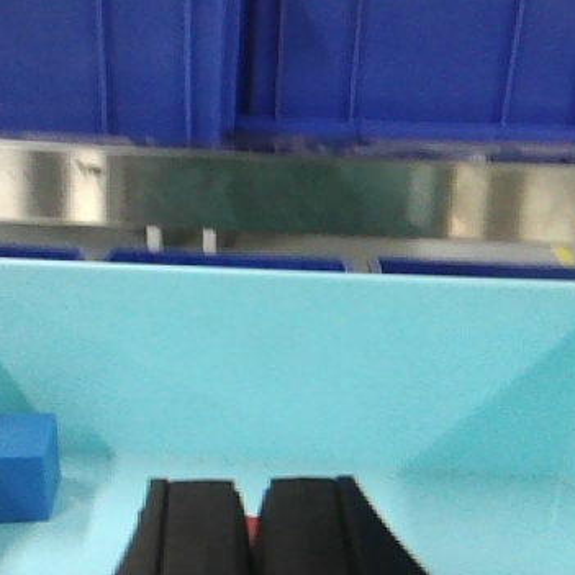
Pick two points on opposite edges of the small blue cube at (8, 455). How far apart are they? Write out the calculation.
Physical size ~ 4.7 cm
Opposite edges: (7, 413), (12, 521)
Apparent size = sqrt((12 - 7)**2 + (521 - 413)**2) = 108 px
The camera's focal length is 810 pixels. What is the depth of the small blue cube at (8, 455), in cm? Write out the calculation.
Depth = focal length * physical size / apparent size = 810 * 4.7 / 108 = 35.2 cm
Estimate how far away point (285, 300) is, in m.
0.37
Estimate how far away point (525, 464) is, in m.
0.39
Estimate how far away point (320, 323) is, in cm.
36.9
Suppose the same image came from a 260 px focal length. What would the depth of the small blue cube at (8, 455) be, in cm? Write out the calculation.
Depth = focal length * physical size / apparent size = 260 * 4.7 / 108 = 11.3 cm
